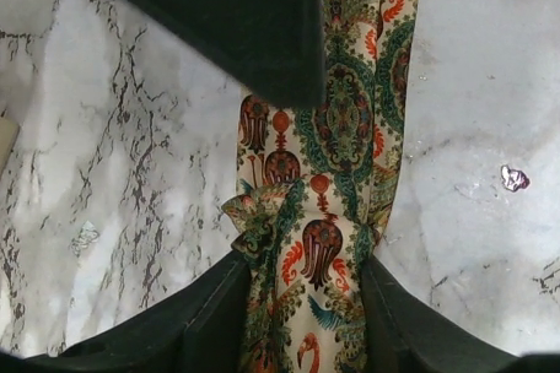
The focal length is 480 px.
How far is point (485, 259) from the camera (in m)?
0.152
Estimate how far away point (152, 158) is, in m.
0.160
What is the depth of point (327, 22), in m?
0.144
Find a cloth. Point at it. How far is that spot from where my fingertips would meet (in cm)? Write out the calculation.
Where the fingertips would meet: pixel (301, 266), depth ≈ 14.9 cm
Cloth: pixel (317, 169), depth ≈ 14.1 cm
Forward = object depth - fingertip depth = 14.1 - 14.9 = -0.8 cm
Right of the fingertips ≈ 0.5 cm
Down from the fingertips ≈ -2.9 cm
Total distance = √(forward² + right² + down²) = √((-0.8)² + 0.5² + (-2.9)²) = 3.0 cm
